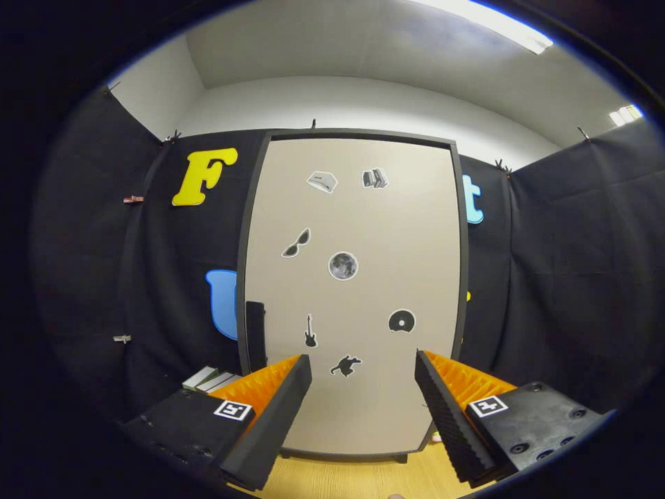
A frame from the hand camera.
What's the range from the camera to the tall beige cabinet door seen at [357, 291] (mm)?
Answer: 310 millimetres
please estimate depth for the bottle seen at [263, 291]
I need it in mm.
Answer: I can't tell, because I don't see any bottle.
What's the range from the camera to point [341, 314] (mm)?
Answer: 306 millimetres
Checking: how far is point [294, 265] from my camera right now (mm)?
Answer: 325 millimetres
